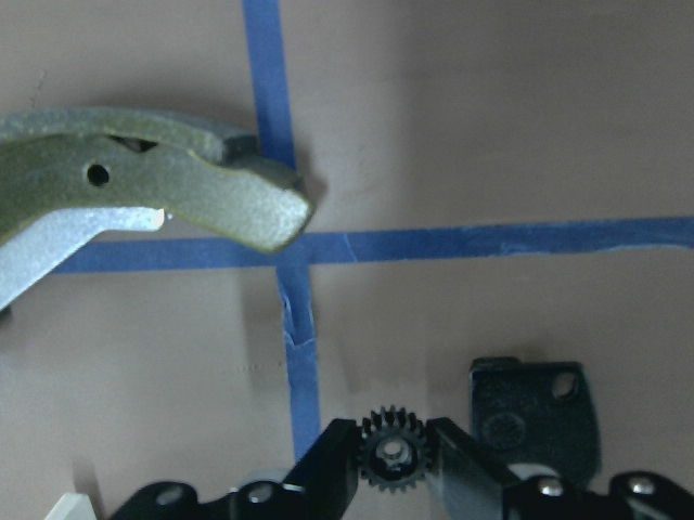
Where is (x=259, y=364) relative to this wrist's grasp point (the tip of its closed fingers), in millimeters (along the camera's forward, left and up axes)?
(7, 42, 23)

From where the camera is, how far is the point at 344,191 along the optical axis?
151 mm

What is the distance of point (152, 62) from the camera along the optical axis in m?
0.143

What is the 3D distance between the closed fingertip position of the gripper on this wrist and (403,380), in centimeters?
2.0

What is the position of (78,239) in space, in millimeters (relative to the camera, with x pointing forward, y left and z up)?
(143, 77, 6)

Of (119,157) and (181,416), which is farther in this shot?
(181,416)

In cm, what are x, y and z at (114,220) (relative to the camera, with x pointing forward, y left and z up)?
(14.0, 6.5, 1.2)

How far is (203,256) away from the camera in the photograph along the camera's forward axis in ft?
0.518

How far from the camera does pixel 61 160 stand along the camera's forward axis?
133 mm

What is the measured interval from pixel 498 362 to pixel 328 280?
0.196 feet

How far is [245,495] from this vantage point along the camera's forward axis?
0.101 m

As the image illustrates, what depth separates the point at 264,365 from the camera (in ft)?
0.549

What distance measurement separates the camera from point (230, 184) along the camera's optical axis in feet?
0.426

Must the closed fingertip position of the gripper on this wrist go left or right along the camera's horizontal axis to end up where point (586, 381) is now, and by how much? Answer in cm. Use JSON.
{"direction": "right", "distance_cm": 6.1}

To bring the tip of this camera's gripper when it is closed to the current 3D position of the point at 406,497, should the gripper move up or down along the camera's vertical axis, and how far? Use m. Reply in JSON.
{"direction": "down", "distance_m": 0.025}

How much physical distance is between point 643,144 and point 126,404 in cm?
18.4

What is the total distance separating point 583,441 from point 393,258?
8.5cm

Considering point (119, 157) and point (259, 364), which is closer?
point (119, 157)

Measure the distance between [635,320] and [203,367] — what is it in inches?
5.53

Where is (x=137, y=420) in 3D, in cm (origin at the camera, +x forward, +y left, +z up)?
(17.5, 7.4, -5.5)

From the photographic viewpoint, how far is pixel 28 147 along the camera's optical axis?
0.132 metres

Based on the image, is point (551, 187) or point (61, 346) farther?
point (61, 346)

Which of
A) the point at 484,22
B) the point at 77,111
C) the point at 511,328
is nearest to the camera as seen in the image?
the point at 77,111

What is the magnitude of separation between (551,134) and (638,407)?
0.313ft

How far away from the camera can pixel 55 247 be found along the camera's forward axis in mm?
145

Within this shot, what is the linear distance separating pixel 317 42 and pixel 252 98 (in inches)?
0.94

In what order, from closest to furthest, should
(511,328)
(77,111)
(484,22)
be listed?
(77,111) < (484,22) < (511,328)
